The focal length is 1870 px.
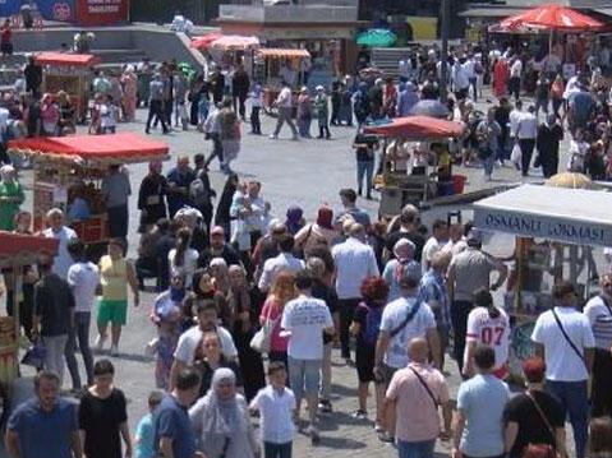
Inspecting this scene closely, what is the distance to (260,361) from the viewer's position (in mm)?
15658

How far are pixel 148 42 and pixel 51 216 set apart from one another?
31.2 m

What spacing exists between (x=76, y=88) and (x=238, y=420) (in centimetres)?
2679

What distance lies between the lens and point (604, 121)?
35645 mm

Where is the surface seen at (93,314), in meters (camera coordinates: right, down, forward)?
(-2.22, 0.90, 19.53)

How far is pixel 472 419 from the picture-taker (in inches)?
480

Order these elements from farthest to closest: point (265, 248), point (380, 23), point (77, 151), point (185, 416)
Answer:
point (380, 23) → point (77, 151) → point (265, 248) → point (185, 416)

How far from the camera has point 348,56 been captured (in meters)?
51.1

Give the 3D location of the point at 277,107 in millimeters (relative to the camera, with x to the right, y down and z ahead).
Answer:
(-574, -2480, 38147)

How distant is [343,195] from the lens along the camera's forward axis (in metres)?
19.8

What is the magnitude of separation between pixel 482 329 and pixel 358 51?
37343 mm

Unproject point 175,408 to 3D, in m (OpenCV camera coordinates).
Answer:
(-0.79, 1.09, 11.31)

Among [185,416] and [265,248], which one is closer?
[185,416]

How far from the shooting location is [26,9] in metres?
49.9

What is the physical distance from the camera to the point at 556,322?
13.9 metres

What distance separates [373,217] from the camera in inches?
1096

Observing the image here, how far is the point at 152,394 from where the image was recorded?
11.7 metres

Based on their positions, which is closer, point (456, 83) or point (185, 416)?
point (185, 416)

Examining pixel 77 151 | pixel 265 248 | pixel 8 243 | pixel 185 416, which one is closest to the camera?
pixel 185 416

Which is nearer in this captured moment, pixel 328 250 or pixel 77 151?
pixel 328 250

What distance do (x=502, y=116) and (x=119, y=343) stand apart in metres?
16.4

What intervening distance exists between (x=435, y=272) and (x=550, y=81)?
28.3m

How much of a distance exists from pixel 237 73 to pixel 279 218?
13.7 m
